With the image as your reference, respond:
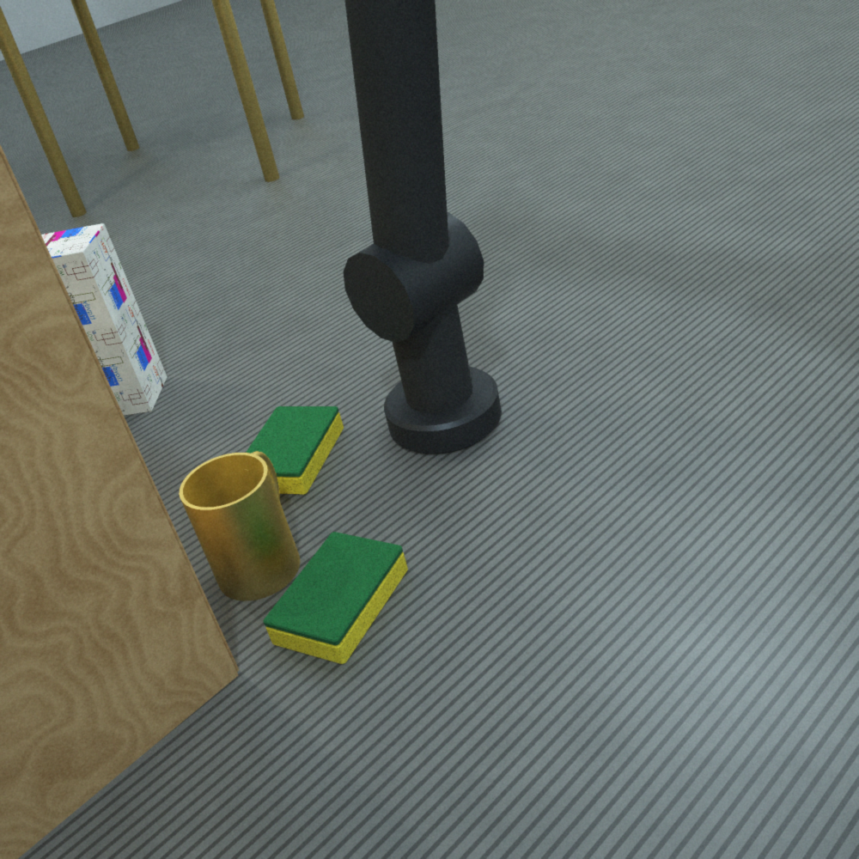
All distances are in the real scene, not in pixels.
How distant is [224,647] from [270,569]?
9.2 centimetres

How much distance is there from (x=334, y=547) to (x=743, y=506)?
346 millimetres

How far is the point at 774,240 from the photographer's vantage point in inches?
45.21

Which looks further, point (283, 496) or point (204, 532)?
point (283, 496)

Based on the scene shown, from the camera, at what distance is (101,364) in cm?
105.4

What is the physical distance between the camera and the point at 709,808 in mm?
565

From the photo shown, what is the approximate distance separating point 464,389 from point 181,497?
29.9 centimetres

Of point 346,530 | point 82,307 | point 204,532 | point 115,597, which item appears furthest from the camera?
point 82,307

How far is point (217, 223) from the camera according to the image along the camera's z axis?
61.84 inches

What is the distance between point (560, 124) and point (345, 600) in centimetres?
118.9

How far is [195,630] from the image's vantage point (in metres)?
0.681

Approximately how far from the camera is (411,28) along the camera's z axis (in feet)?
2.257

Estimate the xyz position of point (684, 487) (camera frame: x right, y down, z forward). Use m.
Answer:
(0.222, 0.051, 0.808)

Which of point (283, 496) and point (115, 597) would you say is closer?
point (115, 597)

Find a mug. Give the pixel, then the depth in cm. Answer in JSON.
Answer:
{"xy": [242, 526], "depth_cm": 74.9}

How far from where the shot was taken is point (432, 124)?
0.745 metres

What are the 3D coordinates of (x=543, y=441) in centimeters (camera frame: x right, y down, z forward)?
(11.1, 1.2, 90.0)

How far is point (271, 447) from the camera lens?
92.9 cm
